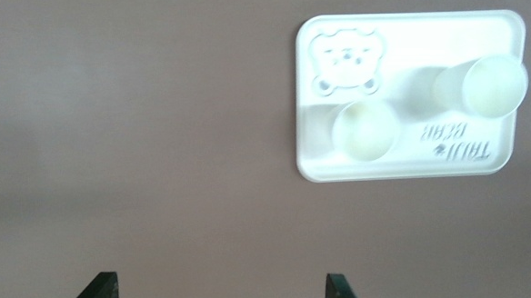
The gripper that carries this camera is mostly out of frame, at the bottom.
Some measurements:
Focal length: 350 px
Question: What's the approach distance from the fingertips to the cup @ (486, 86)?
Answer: Around 0.255 m forward.

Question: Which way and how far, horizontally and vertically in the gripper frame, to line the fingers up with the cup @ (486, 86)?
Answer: It's 0.293 m right and 0.125 m up.

